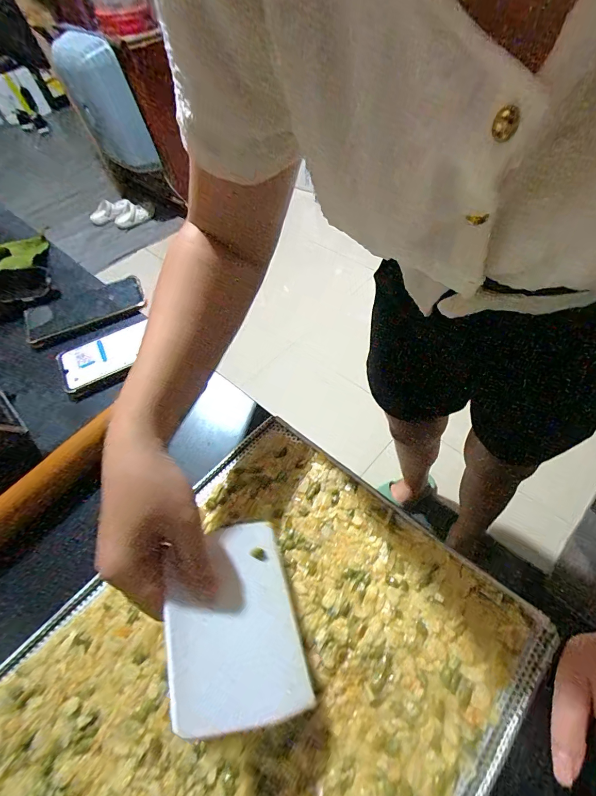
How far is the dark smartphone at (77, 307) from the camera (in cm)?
53.9
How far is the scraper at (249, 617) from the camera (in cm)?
25.7
